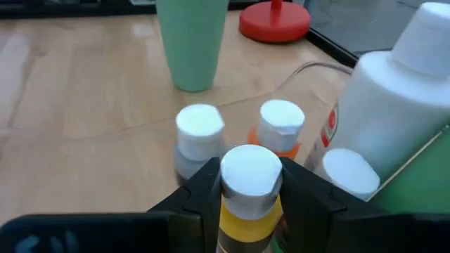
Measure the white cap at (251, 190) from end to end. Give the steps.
Real size ≈ 3.0 cm
Opposite edges: (251, 145), (251, 219)
Size in pixels = 219 − 145 = 74 px
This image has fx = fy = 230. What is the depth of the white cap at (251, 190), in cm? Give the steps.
Distance = focal length × real size / size in pixels = 230 × 3.0 / 74 = 9.3 cm
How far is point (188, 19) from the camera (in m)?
0.234
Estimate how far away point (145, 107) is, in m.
0.287
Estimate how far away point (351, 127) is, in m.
0.117
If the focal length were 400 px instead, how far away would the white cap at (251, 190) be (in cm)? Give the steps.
Distance = focal length × real size / size in pixels = 400 × 3.0 / 74 = 16.2 cm
